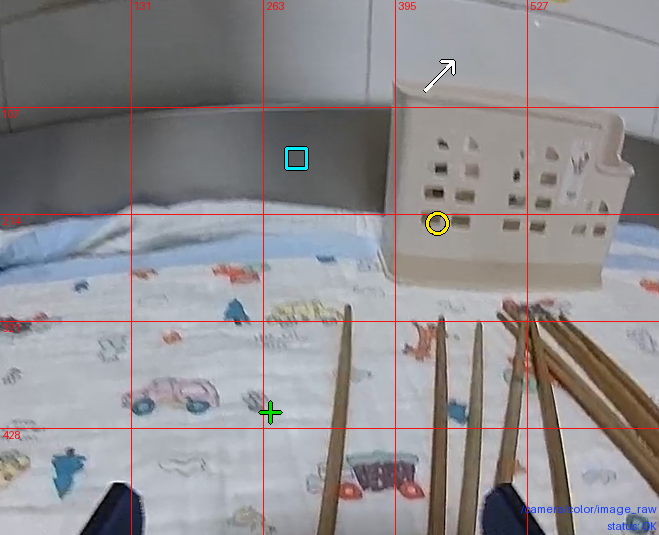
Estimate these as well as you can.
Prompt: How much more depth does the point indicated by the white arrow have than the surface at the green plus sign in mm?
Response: 182

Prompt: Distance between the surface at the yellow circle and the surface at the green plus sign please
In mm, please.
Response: 184

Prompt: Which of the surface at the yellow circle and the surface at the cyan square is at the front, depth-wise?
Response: surface at the yellow circle

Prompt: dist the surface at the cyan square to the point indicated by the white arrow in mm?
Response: 171

